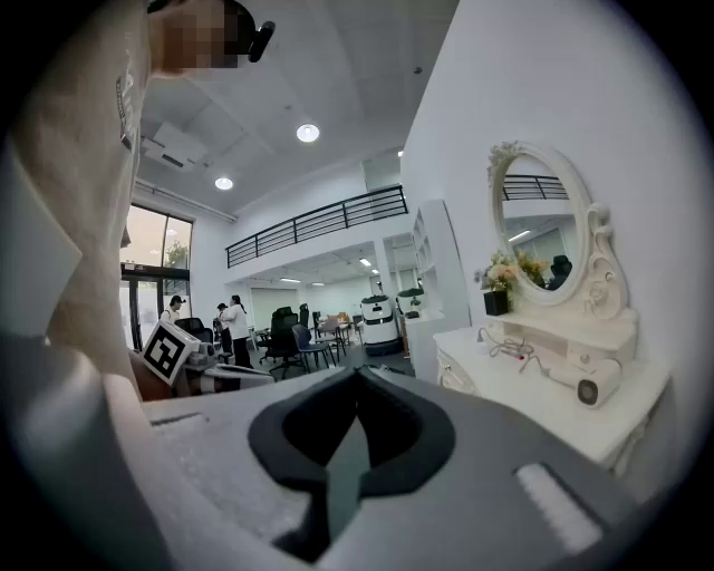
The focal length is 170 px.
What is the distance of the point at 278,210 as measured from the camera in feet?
16.457

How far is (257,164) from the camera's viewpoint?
149.15 inches

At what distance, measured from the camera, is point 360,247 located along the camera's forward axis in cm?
440.0

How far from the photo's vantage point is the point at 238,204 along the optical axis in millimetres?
5120

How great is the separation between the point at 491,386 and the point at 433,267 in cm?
153.9

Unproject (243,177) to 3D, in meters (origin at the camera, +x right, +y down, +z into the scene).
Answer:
(-3.499, -3.256, 4.085)

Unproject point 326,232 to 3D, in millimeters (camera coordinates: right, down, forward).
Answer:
(-849, -1394, 4446)

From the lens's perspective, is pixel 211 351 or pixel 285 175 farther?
pixel 285 175

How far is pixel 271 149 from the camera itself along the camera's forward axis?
3.473 metres

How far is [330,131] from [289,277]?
4.728 m

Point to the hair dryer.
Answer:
(589, 388)

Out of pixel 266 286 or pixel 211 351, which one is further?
pixel 266 286

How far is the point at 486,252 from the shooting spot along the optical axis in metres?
0.977

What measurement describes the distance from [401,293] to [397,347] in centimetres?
104.1

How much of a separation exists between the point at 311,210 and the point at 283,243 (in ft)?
4.348

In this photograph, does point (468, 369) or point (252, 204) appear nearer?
point (468, 369)

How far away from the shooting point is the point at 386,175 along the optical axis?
4390 millimetres

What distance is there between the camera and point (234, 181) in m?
4.090
